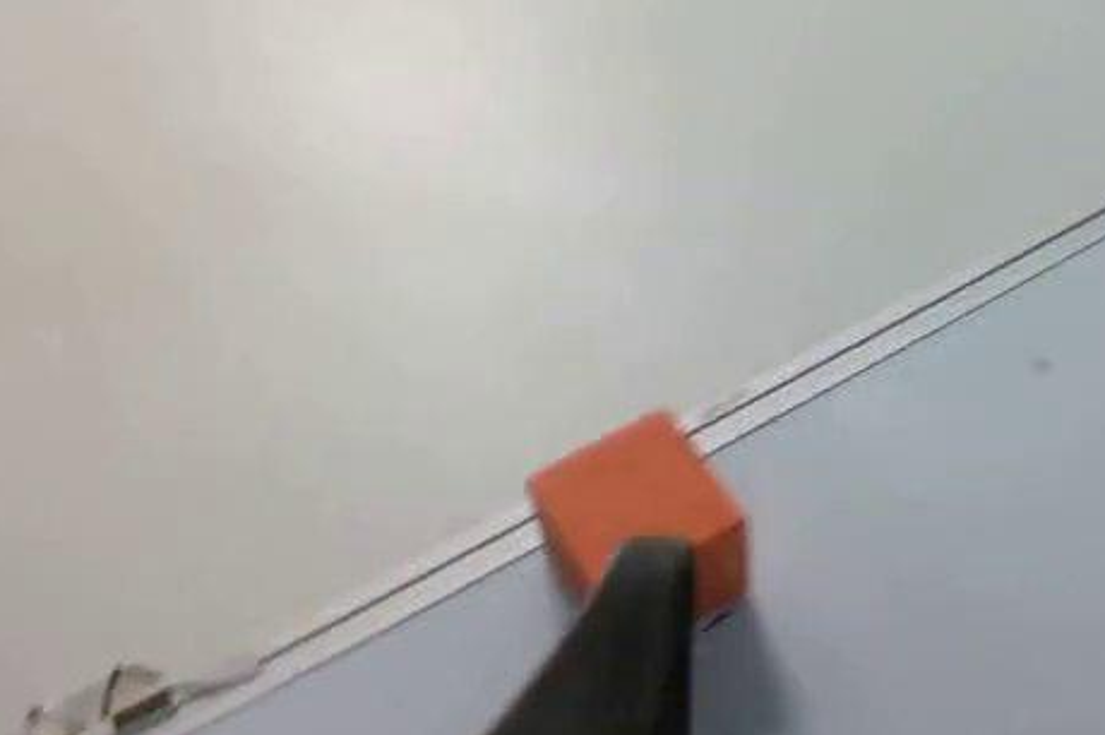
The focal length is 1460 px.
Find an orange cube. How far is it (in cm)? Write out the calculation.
Location: (640, 483)
Edges: (562, 573), (726, 492)
Span in pixels = √((726 - 562)² + (573 - 492)²) = 183 px
Actual span ≈ 5.6 cm
Depth = focal length · actual span / span in pixels = 1460 · 5.6 / 183 = 44.7 cm
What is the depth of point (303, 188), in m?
0.586
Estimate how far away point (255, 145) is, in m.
0.601
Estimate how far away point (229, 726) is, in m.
0.445
